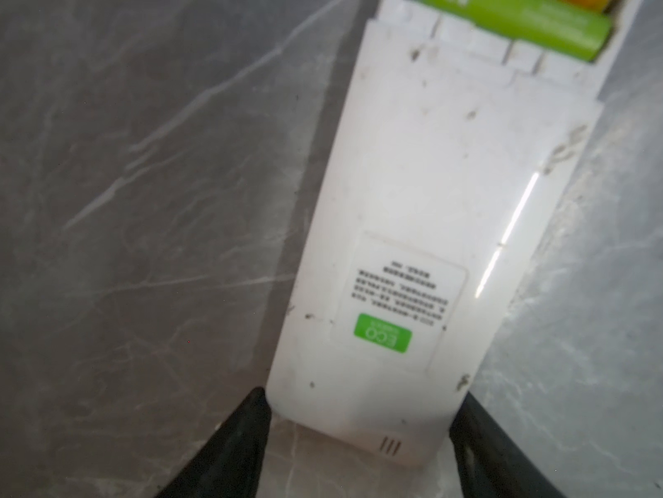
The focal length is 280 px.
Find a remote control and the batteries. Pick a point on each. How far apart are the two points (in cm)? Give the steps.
Remote control: pixel (424, 194), depth ≈ 6.9 cm
Batteries: pixel (544, 26), depth ≈ 5.9 cm
Difference in the image plane ≈ 4.0 cm
Depth difference = 6.9 − 5.9 = 1.0 cm
Straight-line distance = √(difference in the image plane² + depth difference²) = √(4.0² + 1.0²) = 4.1 cm
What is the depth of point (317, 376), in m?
0.081
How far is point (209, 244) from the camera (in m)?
0.095
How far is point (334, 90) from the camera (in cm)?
8.1
